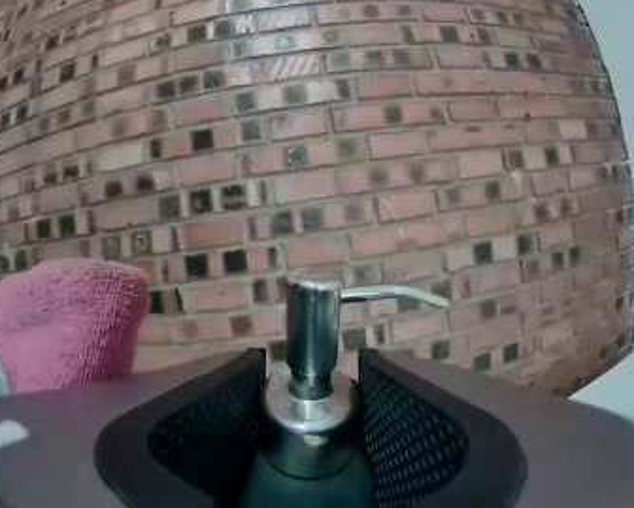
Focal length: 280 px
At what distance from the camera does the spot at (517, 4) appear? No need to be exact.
Around 48 centimetres
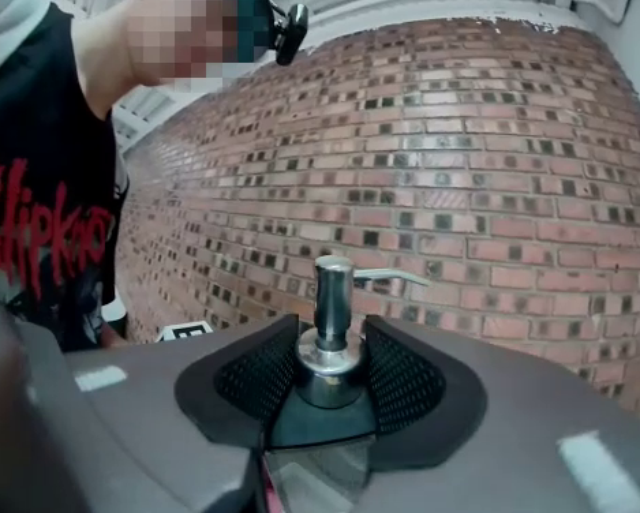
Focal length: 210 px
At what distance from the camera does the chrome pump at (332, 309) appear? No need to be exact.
Around 10 centimetres
